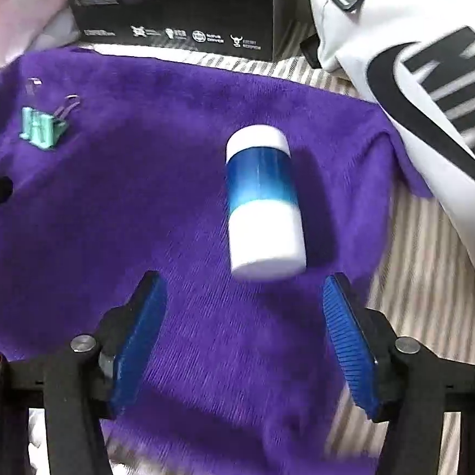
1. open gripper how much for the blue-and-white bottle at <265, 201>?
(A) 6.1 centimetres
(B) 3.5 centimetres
(B)
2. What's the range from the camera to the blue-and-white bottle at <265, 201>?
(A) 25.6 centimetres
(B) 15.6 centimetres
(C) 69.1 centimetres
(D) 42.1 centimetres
(B)
